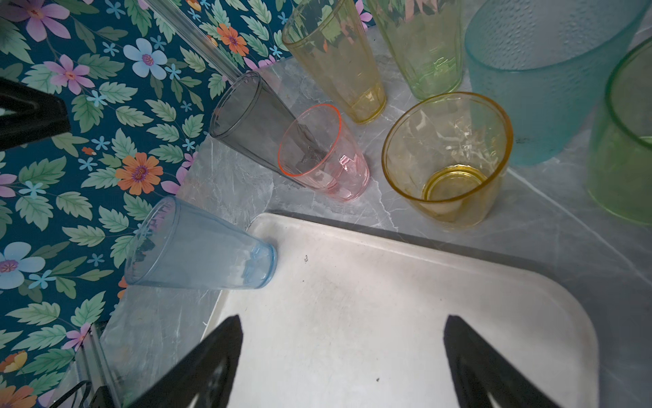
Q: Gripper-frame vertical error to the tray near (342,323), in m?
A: down by 0.13
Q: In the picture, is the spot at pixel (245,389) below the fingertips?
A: yes
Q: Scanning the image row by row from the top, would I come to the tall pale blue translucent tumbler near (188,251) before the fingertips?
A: yes
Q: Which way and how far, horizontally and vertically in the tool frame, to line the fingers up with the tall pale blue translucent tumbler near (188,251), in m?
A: left by 0.14, down by 0.05
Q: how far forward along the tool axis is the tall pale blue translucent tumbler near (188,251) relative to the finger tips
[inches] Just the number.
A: 4
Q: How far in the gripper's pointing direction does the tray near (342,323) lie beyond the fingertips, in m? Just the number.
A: 0.09
